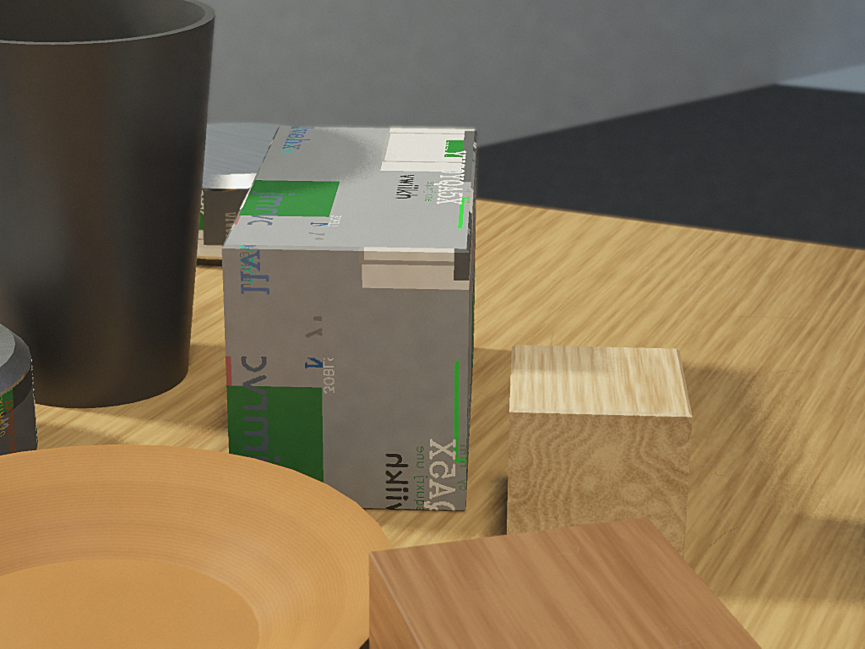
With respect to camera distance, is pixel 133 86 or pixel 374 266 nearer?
pixel 374 266

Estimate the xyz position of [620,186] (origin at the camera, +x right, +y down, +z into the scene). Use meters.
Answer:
(0.417, -0.307, 4.126)

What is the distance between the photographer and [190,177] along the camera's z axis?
1.811 ft

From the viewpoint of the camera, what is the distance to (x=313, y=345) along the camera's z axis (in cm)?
48.0

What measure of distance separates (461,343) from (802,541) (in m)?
0.102

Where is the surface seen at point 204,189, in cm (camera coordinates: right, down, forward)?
(-8.2, -4.9, 67.3)

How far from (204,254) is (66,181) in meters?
0.156

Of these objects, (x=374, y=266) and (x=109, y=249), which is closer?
(x=374, y=266)

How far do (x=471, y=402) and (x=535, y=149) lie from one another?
3.885 meters

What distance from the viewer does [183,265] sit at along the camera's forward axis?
56.2 cm

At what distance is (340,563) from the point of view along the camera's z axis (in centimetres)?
43.5

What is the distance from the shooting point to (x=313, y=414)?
0.487 m

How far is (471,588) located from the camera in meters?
0.364

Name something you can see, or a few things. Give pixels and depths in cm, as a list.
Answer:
- cup (102, 191): 53.1 cm

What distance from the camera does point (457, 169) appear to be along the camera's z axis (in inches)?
21.26

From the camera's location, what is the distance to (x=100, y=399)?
56.0cm

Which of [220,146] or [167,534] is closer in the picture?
[167,534]

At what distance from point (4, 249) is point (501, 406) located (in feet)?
0.507
